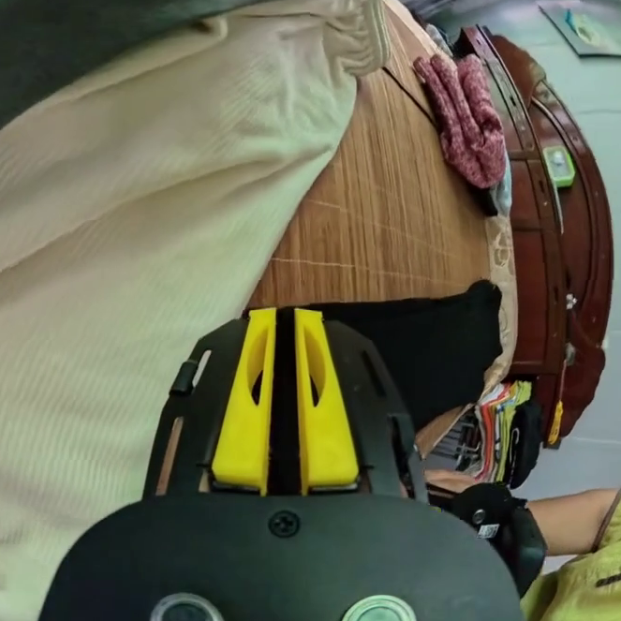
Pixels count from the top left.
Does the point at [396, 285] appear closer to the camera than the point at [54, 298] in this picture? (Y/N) N
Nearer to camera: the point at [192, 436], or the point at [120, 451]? the point at [192, 436]
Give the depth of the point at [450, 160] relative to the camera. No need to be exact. 51 cm
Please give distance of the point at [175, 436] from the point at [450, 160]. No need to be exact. 70 cm
